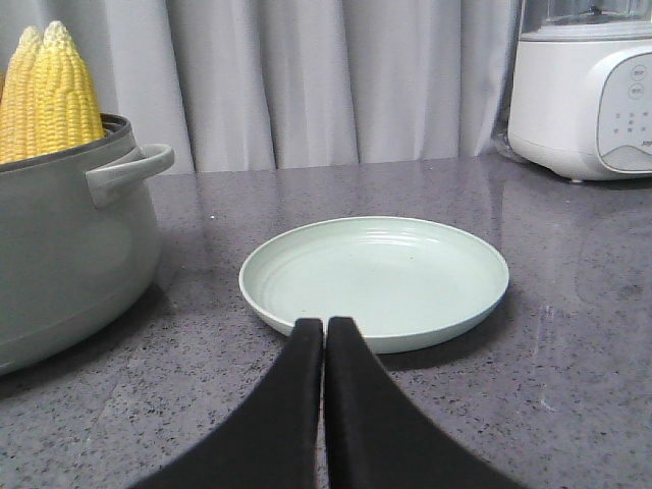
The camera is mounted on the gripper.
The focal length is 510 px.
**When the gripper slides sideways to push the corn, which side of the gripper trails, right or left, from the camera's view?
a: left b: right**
b: right

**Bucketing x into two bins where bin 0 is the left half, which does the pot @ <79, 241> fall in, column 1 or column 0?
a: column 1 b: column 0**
b: column 0

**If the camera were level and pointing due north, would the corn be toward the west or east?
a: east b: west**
b: west

